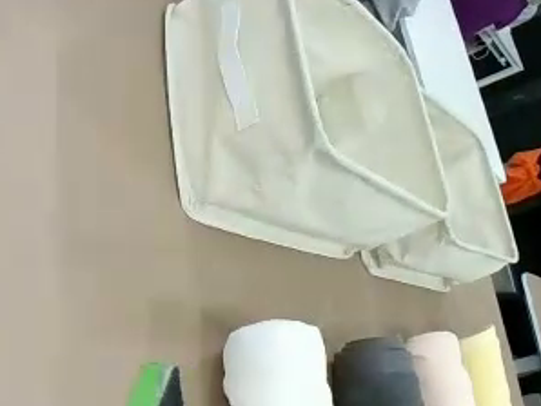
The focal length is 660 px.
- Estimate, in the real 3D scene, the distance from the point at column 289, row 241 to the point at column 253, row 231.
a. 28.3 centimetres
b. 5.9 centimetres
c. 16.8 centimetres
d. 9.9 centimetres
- b.
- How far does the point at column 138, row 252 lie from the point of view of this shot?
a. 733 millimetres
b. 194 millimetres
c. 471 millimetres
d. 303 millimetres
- c.
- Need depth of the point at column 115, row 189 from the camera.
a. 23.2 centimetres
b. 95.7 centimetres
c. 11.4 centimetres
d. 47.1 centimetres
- d.
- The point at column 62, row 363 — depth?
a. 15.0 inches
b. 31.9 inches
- a.
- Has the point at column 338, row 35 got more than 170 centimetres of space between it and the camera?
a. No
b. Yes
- a.
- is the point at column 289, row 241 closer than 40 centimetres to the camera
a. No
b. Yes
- a.
